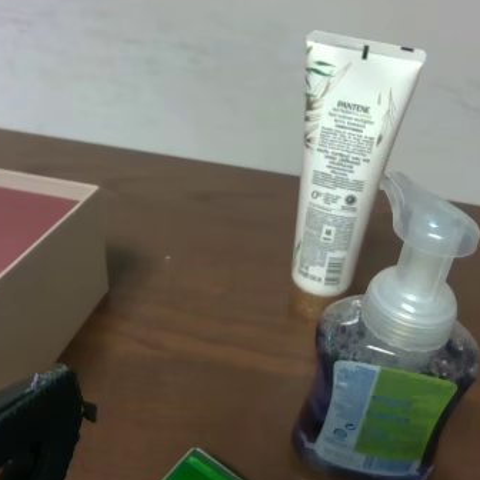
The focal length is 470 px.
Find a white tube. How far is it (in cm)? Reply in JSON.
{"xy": [360, 70], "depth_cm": 29.3}
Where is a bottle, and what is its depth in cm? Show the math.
Location: (397, 350)
Edge pixels: (329, 307), (476, 372)
Span in the image = √((476 - 329)² + (372 - 307)²) = 161 px
Actual span ≈ 7.6 cm
Depth = focal length × actual span / span in the image = 470 × 7.6 / 161 = 22.2 cm
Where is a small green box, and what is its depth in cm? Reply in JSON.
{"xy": [197, 477], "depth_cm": 22.4}
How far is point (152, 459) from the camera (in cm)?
25.7
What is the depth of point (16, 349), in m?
0.256
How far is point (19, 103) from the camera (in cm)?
60.1
